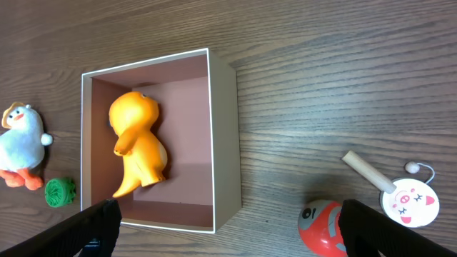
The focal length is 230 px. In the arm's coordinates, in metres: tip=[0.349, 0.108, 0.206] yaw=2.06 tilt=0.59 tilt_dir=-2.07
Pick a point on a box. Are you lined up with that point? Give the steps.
Box: at (191, 203)
Where the gripper would land: (284, 163)
Offset right in the picture ≈ -0.135 m
Offset up in the picture ≈ -0.064 m
Picture right, in the arm's axes = (cos(yaw), sin(yaw)) = (cos(2.06), sin(2.06)) = (-0.470, 0.883)
Picture up, in the arm's axes = (-sin(yaw), cos(yaw)) = (-0.883, -0.470)
Move = offset right × picture right + offset up × picture up = -0.135 × (-0.470, 0.883) + (-0.064) × (-0.883, -0.470) = (0.120, -0.089) m
New position = tip + move = (0.349, 0.108) + (0.120, -0.089) = (0.469, 0.019) m
Length of the move = √(0.120² + (-0.089)²) = 0.149 m
Lined up (within 0.02 m)? 0.149 ≥ 0.02, so no
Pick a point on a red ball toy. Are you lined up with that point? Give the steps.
Red ball toy: at (319, 214)
Where the gripper would land: (284, 163)
Offset right in the picture ≈ 0.040 m
Offset up in the picture ≈ -0.045 m
Picture right, in the arm's axes = (cos(yaw), sin(yaw)) = (cos(2.06), sin(2.06)) = (-0.470, 0.883)
Picture up, in the arm's axes = (-sin(yaw), cos(yaw)) = (-0.883, -0.470)
Move = offset right × picture right + offset up × picture up = 0.040 × (-0.470, 0.883) + (-0.045) × (-0.883, -0.470) = (0.021, 0.056) m
New position = tip + move = (0.349, 0.108) + (0.021, 0.056) = (0.370, 0.164) m
Length of the move = √(0.021² + 0.056²) = 0.060 m
Lined up (within 0.02 m)? 0.060 ≥ 0.02, so no
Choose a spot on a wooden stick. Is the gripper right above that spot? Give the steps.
Wooden stick: at (354, 160)
Where the gripper would land: (284, 163)
Offset right in the picture ≈ 0.078 m
Offset up in the picture ≈ 0.007 m
Picture right, in the arm's axes = (cos(yaw), sin(yaw)) = (cos(2.06), sin(2.06)) = (-0.470, 0.883)
Picture up, in the arm's axes = (-sin(yaw), cos(yaw)) = (-0.883, -0.470)
Move = offset right × picture right + offset up × picture up = 0.078 × (-0.470, 0.883) + 0.007 × (-0.883, -0.470) = (-0.043, 0.066) m
New position = tip + move = (0.349, 0.108) + (-0.043, 0.066) = (0.306, 0.174) m
Length of the move = √((-0.043)² + 0.066²) = 0.079 m
Lined up (within 0.02 m)? 0.079 ≥ 0.02, so no
